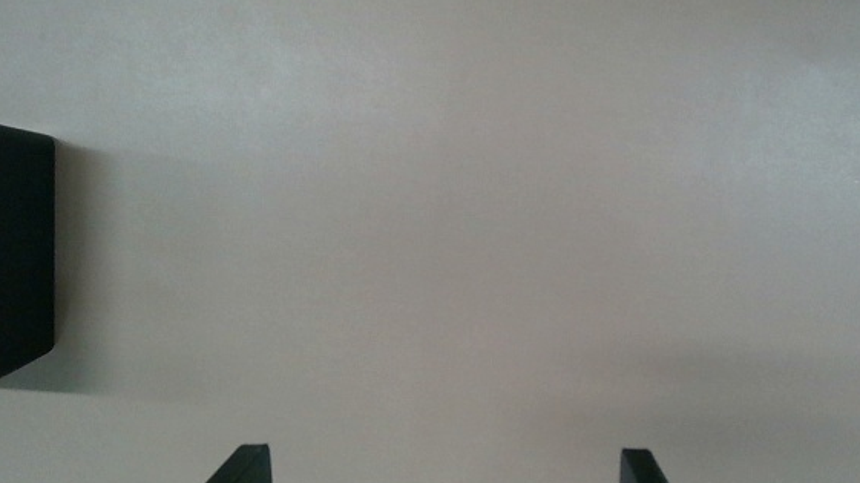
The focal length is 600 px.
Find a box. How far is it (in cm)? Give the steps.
Pixel: (22, 255)
Edges: (26, 131), (26, 364)
Apparent size = 364 - 131 = 233 px
Real size ≈ 22.0 cm
Distance from the camera = focal length * real size / apparent size = 600 * 22.0 / 233 = 56.7 cm
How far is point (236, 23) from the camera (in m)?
0.574
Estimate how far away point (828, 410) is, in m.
0.629
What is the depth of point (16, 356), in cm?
54.4
